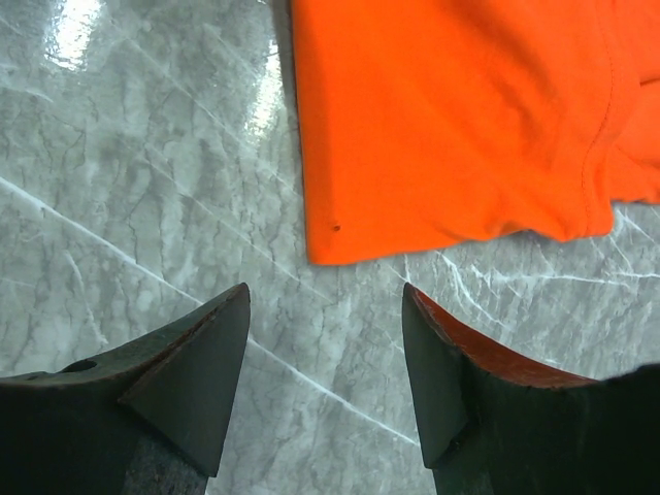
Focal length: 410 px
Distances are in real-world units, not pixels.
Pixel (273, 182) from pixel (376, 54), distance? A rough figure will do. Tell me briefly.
Close to 82mm.
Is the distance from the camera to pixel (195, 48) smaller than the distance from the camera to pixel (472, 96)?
Yes
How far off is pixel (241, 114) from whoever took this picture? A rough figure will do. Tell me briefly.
Maybe 195mm.
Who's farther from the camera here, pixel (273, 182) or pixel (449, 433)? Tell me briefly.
Pixel (273, 182), it's more distant.
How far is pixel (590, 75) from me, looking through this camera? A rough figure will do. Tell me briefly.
Its depth is about 235mm.
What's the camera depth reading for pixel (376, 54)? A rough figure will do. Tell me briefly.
Its depth is about 201mm.
